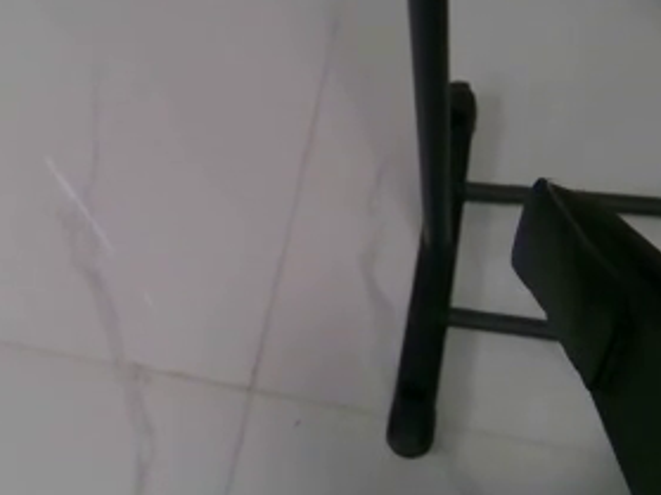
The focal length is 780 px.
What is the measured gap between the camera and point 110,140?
94.6 centimetres

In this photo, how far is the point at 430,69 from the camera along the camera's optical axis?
0.551 meters

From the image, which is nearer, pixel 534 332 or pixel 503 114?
pixel 534 332

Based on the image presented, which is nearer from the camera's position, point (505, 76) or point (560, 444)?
point (560, 444)

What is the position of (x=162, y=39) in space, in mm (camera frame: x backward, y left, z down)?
(-1014, 227, -282)

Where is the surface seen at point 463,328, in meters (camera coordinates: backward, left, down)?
(-0.789, -0.122, 0.077)

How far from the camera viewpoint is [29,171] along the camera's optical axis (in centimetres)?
94.0

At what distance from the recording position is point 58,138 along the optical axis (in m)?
0.958

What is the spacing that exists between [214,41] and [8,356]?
1.582 feet

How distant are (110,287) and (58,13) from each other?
0.464m

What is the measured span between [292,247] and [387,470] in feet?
0.827

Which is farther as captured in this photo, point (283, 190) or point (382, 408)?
point (283, 190)

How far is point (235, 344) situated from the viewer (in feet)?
2.655

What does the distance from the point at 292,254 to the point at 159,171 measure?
0.203m

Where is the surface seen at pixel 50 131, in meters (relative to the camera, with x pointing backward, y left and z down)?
(-0.966, 0.367, -0.154)

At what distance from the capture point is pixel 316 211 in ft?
2.859

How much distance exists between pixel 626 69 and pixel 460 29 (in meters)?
0.182

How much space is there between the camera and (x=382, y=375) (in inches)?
30.76

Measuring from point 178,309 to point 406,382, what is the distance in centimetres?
25.5

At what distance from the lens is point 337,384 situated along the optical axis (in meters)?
0.780

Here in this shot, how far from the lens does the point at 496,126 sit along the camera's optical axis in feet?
2.931
